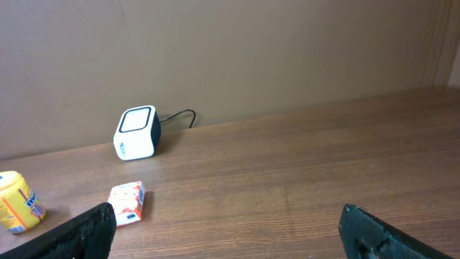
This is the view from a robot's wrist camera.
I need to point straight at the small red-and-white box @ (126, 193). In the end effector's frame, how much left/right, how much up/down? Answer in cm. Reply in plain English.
The in-plane displacement from the gripper axis to the small red-and-white box @ (126, 193) amounts to 16.7 centimetres left and 18.3 centimetres down.
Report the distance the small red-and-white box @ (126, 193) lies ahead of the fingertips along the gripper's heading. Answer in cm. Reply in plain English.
Counting only the direction the gripper points, the small red-and-white box is ahead of the jaw tips by 22.8 centimetres.
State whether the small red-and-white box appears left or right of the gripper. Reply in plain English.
From the hand's current position, the small red-and-white box is to the left.
